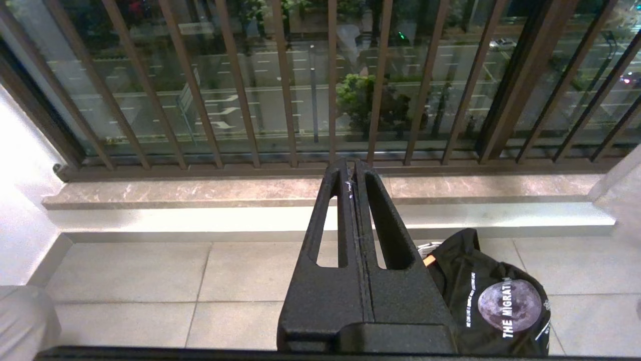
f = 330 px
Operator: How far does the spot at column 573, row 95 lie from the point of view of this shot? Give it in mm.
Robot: 939 mm
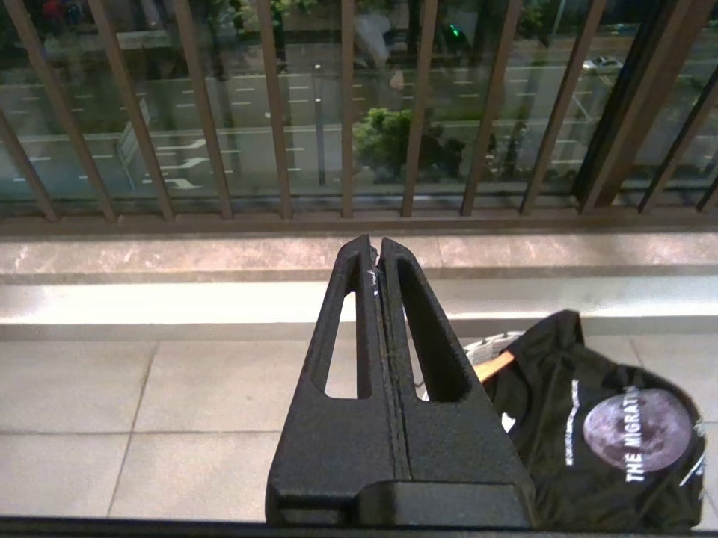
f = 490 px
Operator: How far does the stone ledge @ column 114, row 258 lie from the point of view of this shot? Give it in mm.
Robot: 999 mm
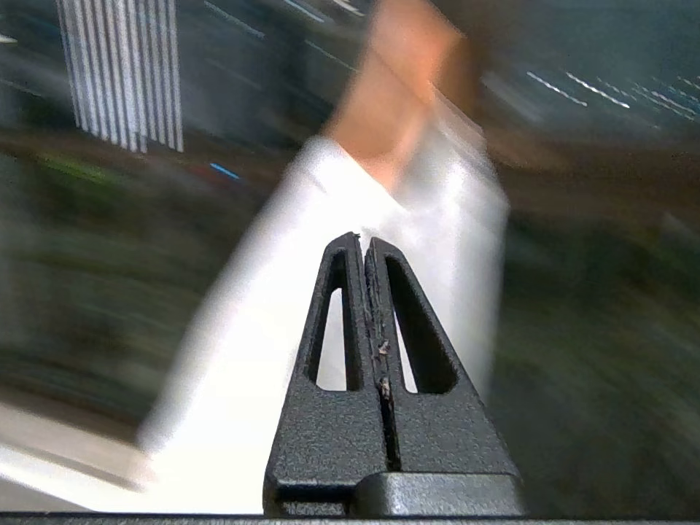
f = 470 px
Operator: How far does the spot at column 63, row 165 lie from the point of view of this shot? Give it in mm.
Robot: 971 mm
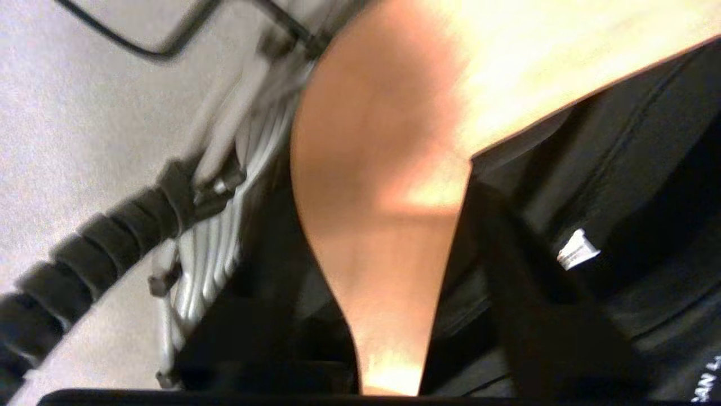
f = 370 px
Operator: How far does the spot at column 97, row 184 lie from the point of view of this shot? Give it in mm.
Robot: 398 mm
